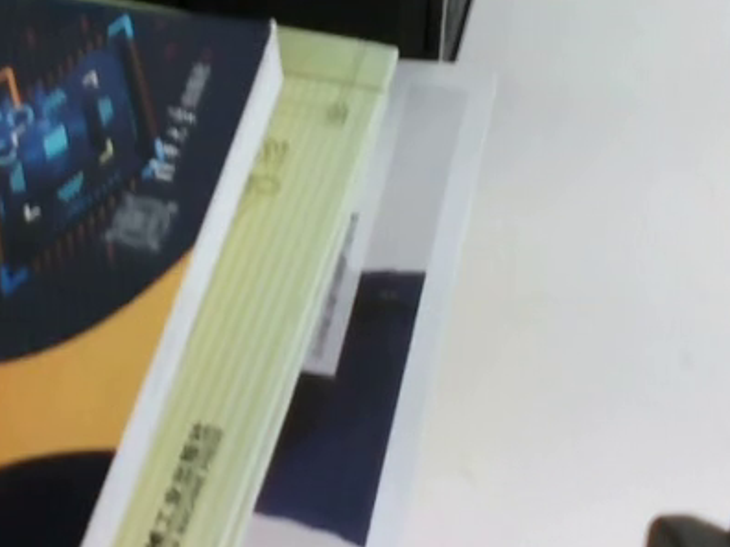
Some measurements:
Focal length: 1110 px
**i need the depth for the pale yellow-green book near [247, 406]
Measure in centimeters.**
Roughly 24.7 cm.

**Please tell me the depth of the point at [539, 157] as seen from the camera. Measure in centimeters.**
Roughly 40.8 cm.

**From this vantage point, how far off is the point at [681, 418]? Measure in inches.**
Roughly 13.9 in.

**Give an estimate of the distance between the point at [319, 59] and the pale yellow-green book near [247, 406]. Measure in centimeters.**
Roughly 10.5 cm.

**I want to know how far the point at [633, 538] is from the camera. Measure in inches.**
Roughly 13.1 in.

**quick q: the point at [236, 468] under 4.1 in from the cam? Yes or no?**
No.

